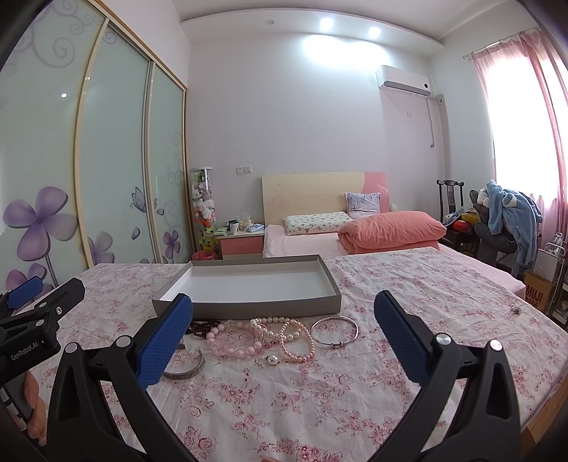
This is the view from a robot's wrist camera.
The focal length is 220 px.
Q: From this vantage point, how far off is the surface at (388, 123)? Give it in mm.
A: The depth is 2330 millimetres.
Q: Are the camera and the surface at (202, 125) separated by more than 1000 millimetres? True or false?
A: true
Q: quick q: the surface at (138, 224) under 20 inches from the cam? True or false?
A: false
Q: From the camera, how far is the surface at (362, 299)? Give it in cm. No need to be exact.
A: Roughly 36 centimetres from the viewpoint.
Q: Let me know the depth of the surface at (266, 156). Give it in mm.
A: It's 2365 millimetres away.
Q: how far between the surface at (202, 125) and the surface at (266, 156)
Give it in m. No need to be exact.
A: approx 0.87 metres
